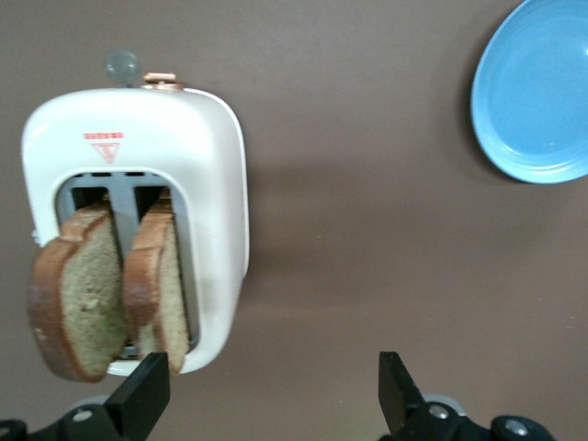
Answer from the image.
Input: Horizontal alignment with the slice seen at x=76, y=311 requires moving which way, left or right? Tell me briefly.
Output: Left!
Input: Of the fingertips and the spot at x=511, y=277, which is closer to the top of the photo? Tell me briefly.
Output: The spot at x=511, y=277 is closer to the top edge than the fingertips.
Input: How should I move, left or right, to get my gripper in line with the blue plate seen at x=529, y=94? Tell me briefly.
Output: Right for the blue plate.
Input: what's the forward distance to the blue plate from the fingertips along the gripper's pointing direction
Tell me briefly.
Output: 23.4 centimetres along the approach axis.
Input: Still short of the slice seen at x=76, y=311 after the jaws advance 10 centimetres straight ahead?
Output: nope
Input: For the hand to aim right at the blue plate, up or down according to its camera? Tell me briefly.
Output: Up.
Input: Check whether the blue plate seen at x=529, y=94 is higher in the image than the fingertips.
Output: Yep.
